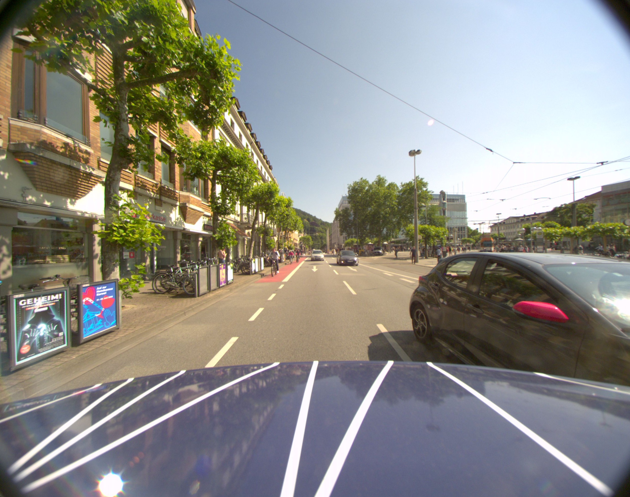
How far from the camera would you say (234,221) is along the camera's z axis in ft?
74.4

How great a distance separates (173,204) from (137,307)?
827 cm

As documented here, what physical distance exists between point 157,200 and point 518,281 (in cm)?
1423

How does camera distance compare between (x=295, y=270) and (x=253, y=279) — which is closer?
(x=253, y=279)

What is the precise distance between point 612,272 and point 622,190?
183 ft

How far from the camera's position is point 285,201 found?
17.6m

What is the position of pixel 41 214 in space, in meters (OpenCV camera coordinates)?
(-8.02, -1.05, 6.45)

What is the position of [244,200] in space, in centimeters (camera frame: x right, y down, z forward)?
(-508, -359, 1575)

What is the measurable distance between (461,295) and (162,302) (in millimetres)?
7957

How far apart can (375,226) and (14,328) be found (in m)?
50.9

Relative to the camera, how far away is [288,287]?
32.4 ft

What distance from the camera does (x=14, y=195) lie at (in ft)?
20.0

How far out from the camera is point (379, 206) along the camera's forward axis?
42.7 metres

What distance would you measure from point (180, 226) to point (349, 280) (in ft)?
35.2

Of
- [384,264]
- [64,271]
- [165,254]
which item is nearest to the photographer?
[64,271]

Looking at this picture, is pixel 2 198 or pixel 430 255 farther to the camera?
pixel 430 255

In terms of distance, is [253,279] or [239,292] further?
[253,279]

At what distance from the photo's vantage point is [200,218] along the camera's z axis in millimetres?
15538

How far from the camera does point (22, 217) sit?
6655 mm

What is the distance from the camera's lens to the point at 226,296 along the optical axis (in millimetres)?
8144

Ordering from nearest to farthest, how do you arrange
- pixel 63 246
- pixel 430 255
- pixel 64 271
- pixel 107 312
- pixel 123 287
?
pixel 107 312 < pixel 123 287 < pixel 64 271 < pixel 63 246 < pixel 430 255

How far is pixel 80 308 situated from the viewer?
3530 millimetres

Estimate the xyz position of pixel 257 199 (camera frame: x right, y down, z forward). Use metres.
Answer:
(-4.28, -3.74, 16.00)
